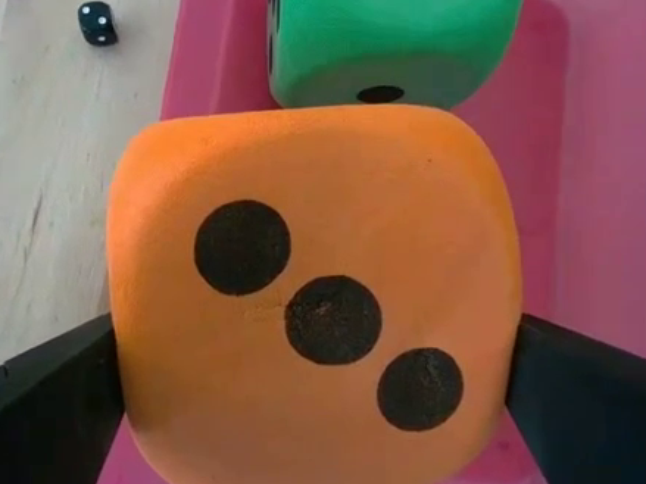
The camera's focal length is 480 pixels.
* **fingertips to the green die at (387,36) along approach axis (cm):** 6
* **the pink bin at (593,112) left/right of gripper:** right
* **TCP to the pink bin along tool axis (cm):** 12
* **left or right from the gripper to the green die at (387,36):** right
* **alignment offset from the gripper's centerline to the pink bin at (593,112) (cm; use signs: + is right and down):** [13, -4]
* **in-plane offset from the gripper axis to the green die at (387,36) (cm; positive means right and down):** [2, -6]
